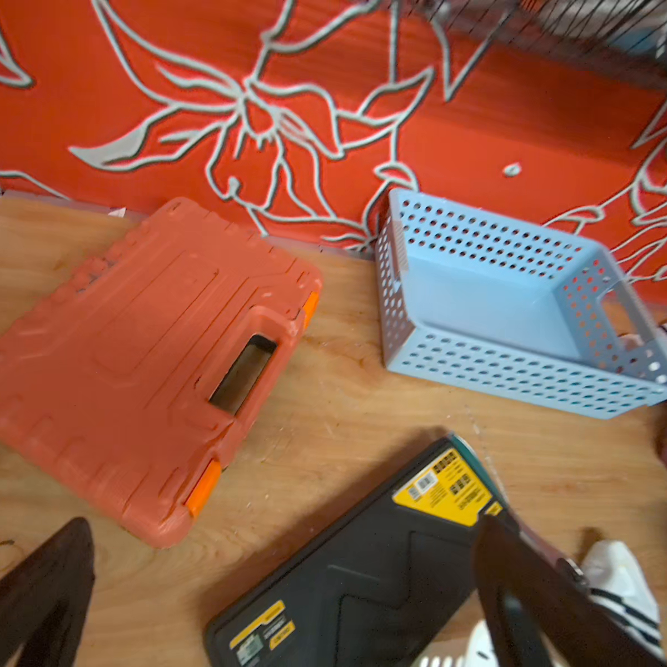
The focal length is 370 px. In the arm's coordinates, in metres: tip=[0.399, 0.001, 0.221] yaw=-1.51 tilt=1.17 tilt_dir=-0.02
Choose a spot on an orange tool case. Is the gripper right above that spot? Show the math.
Orange tool case: pixel (97, 387)
Spot straight below the gripper: (223, 606)
Offset right in the picture ≈ -0.101 m
Offset up in the picture ≈ 0.111 m
Picture right, in the arm's axes = (cos(yaw), sin(yaw)) = (cos(-1.51), sin(-1.51)) = (0.061, -0.998)
Picture up, in the arm's axes = (-sin(yaw), cos(yaw)) = (0.998, 0.061)
Move = offset right × picture right + offset up × picture up = -0.101 × (0.061, -0.998) + 0.111 × (0.998, 0.061) = (0.105, 0.108) m
Goal = tip + move = (0.399, 0.001) + (0.105, 0.108) = (0.504, 0.109) m
Length of the move = √(0.105² + 0.108²) = 0.151 m
Lined up (within 0.02 m)? 0.151 ≥ 0.02, so no
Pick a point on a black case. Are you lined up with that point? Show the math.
Black case: pixel (364, 596)
Spot straight below the gripper: (223, 606)
Offset right in the picture ≈ 0.096 m
Offset up in the picture ≈ 0.006 m
Picture right, in the arm's axes = (cos(yaw), sin(yaw)) = (cos(-1.51), sin(-1.51)) = (0.061, -0.998)
Picture up, in the arm's axes = (-sin(yaw), cos(yaw)) = (0.998, 0.061)
Move = offset right × picture right + offset up × picture up = 0.096 × (0.061, -0.998) + 0.006 × (0.998, 0.061) = (0.012, -0.095) m
Goal = tip + move = (0.399, 0.001) + (0.012, -0.095) = (0.411, -0.094) m
Length of the move = √(0.012² + (-0.095)²) = 0.096 m
Lined up (within 0.02 m)? 0.096 ≥ 0.02, so no
